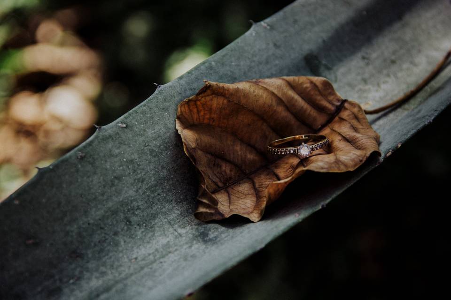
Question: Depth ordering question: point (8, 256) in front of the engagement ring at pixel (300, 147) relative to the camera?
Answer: Yes

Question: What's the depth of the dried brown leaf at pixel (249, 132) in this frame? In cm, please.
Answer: 16.9 cm

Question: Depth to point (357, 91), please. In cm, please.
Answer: 19.4 cm

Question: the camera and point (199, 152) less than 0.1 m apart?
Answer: No

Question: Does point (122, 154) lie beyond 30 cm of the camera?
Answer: No

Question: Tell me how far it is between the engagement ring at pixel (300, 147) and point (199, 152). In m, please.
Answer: 0.033 m

